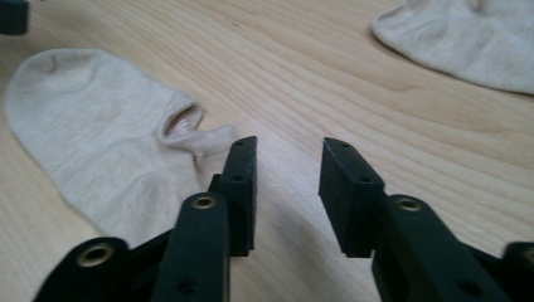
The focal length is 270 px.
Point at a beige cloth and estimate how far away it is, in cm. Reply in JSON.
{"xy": [102, 123], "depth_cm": 16.3}
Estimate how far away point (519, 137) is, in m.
0.144
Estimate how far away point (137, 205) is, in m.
0.124
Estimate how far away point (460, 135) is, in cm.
14.6
